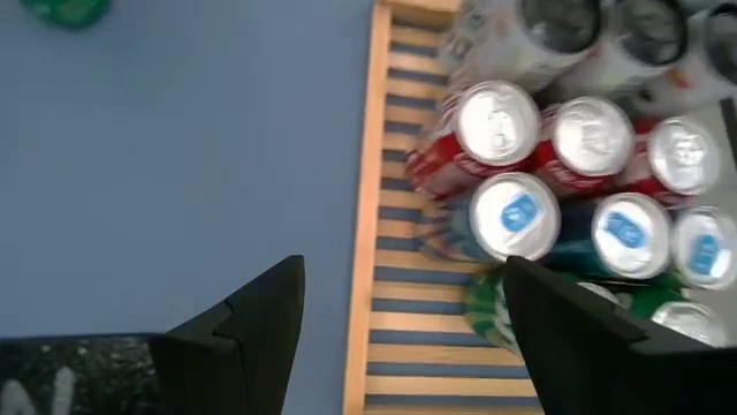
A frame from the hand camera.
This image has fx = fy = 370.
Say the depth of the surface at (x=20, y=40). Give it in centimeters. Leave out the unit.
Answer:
31.0
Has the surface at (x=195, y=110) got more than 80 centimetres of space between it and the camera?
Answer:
no
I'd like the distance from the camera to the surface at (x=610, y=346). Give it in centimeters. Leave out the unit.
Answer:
6.4
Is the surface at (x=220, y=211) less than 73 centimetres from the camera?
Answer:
yes
